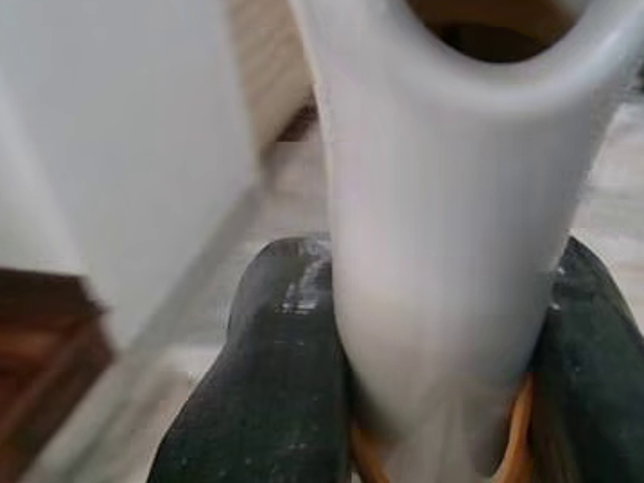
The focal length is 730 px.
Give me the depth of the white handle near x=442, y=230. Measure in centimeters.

5.9 centimeters

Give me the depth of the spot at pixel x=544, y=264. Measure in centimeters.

6.4 centimeters

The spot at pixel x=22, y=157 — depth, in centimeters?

99.0 centimeters

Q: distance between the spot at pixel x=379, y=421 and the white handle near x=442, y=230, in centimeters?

2.5 centimeters

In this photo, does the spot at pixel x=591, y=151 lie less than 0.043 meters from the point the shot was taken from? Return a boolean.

false

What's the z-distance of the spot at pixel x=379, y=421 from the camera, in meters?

0.075 meters

